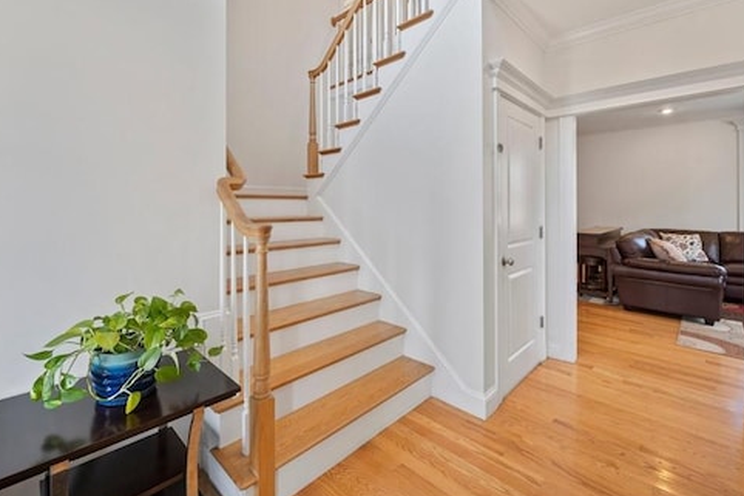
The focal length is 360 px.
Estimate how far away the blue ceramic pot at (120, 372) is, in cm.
107.3
